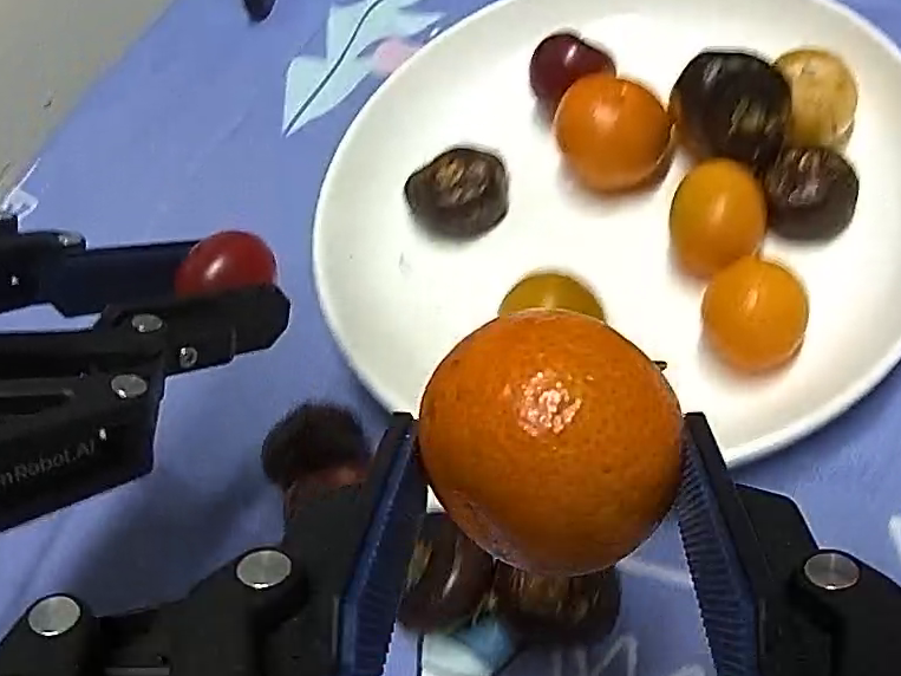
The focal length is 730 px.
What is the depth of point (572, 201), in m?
0.303
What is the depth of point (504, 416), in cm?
9.9
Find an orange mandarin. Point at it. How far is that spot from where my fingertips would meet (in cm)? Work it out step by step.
Where the fingertips would meet: pixel (557, 447), depth ~ 12.9 cm
Orange mandarin: pixel (552, 441), depth ~ 9.7 cm
Ahead = object depth - fingertip depth = 9.7 - 12.9 = -3.2 cm
Right of the fingertips ~ -0.1 cm
Down from the fingertips ~ -1.0 cm
Distance = sqrt(ahead**2 + right**2 + down**2) = sqrt((-3.2)**2 + (-0.1)**2 + (-1.0)**2) = 3.4 cm
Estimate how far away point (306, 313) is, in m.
0.309
